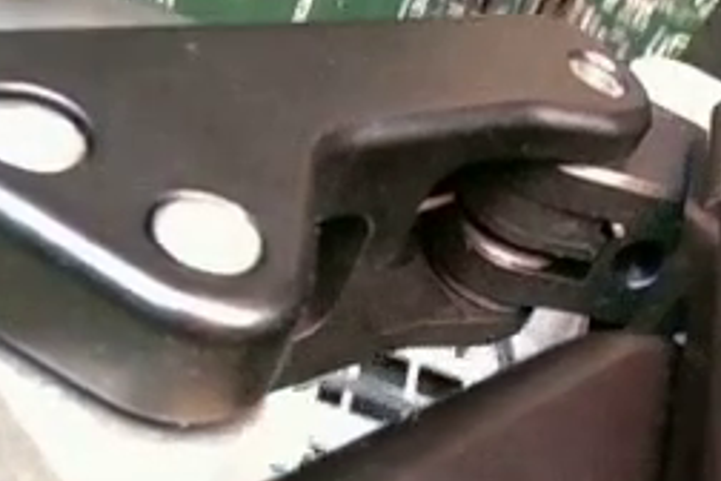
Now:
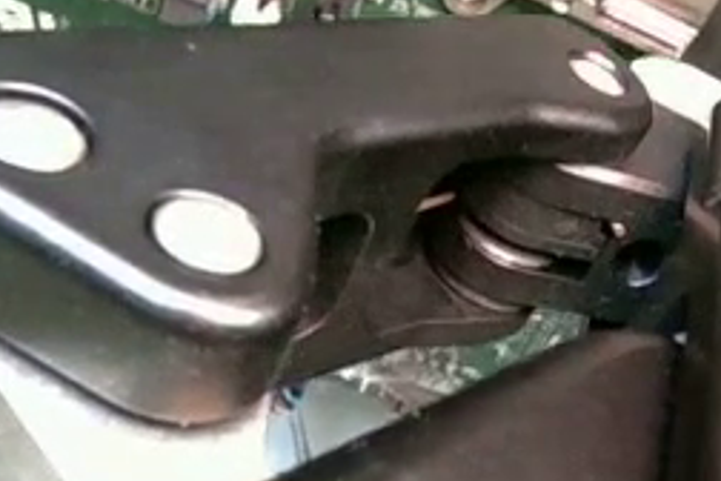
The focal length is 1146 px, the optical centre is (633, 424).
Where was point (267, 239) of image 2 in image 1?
on the gripper
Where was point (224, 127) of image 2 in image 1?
on the gripper
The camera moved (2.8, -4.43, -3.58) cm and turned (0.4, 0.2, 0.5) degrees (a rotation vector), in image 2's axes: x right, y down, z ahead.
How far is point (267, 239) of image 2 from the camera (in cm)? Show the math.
Same point in image 1: it moves with the camera, so can't triangulate
Depth by eye ~ 7.2 cm
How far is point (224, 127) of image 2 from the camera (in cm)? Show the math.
Same point in image 1: it moves with the camera, so can't triangulate
Depth by eye ~ 7.7 cm
